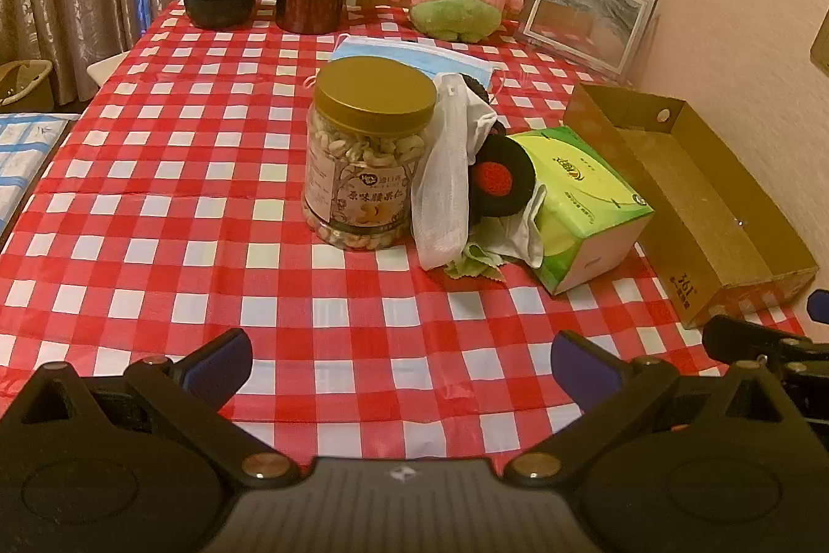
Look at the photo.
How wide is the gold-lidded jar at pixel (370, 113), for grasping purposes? about 3.3 inches
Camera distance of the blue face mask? about 18.2 inches
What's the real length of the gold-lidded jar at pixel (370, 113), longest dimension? about 6.2 inches
